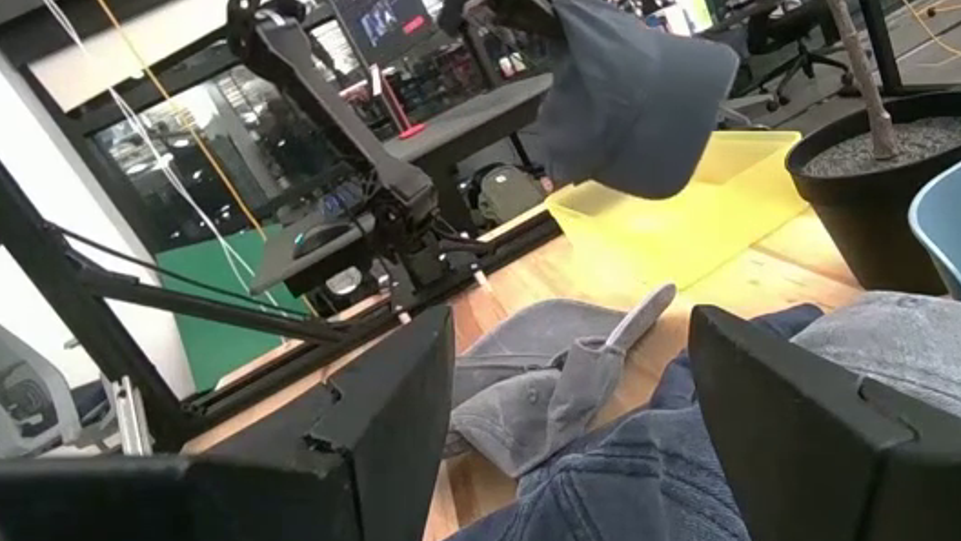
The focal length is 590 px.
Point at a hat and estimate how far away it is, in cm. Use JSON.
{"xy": [643, 82], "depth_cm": 53.0}
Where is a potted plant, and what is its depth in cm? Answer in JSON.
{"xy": [836, 159], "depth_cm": 40.4}
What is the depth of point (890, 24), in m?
3.925
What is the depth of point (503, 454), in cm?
38.8
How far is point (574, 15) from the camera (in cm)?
55.1
